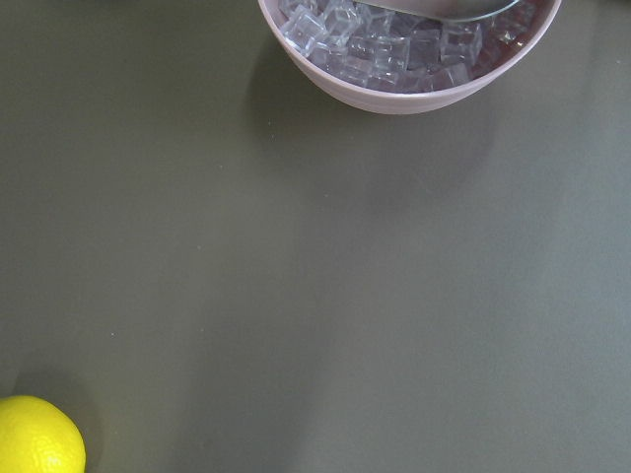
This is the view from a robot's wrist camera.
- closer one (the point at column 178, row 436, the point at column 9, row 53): The point at column 178, row 436
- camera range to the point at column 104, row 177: 376 mm
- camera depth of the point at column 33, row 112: 390 mm
